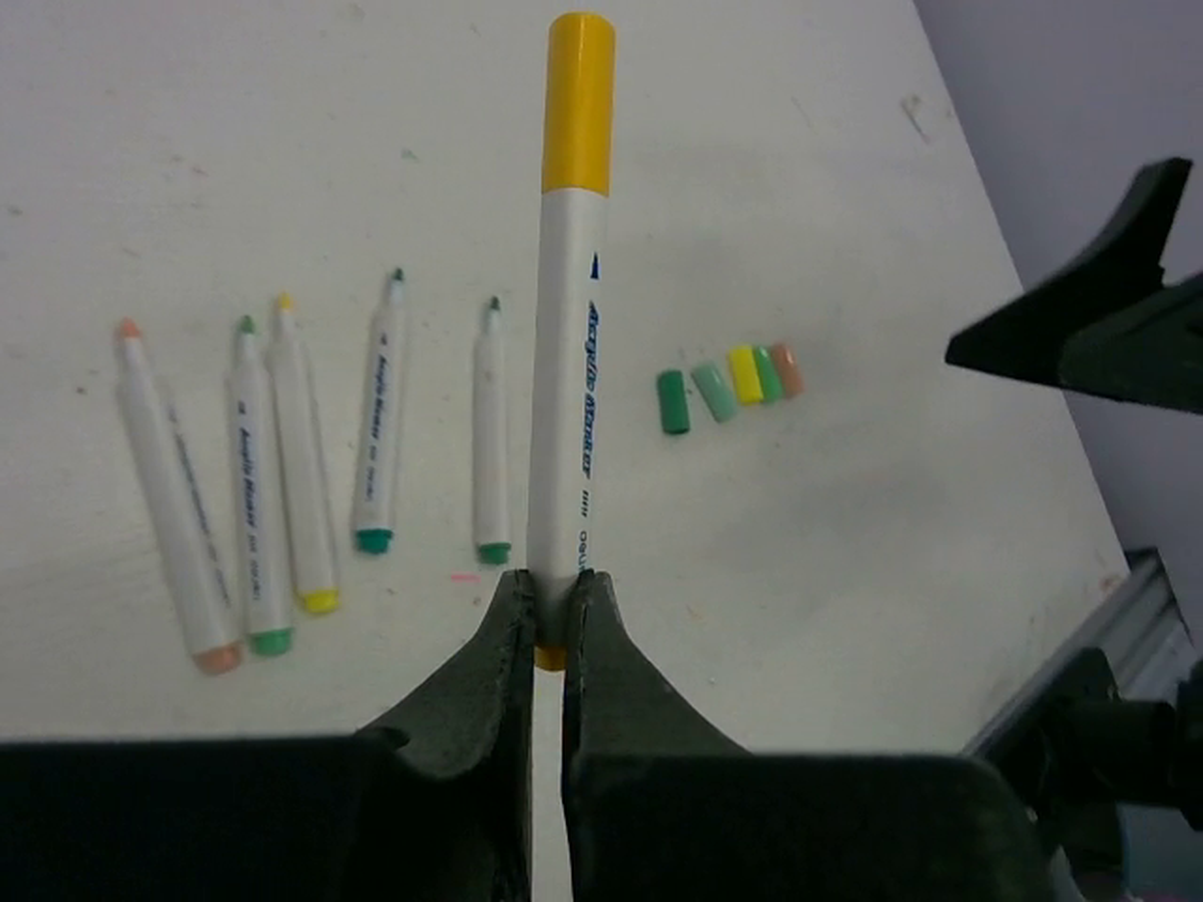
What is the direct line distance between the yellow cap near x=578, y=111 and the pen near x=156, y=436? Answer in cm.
17.5
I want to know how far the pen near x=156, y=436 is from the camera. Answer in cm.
22.5
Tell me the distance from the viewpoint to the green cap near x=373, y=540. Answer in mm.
254
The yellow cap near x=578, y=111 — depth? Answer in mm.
129
